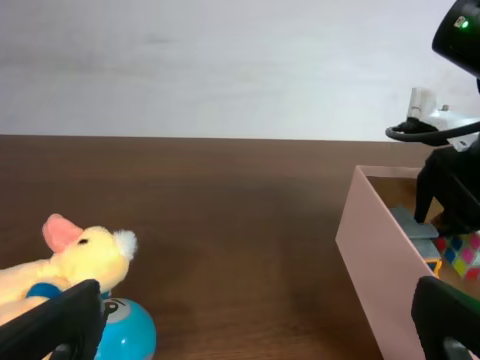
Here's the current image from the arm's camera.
The along-axis distance from the fingertips to the yellow toy @ (93, 255) works out to 4.6 in.
Judging by eye, the blue ball @ (128, 339) is 8.2 in from the camera.
To face the blue ball @ (128, 339) head-on, the hand should translate 3.4 in left and 4.4 in down.
To reach the yellow toy @ (93, 255), the hand has to go left.
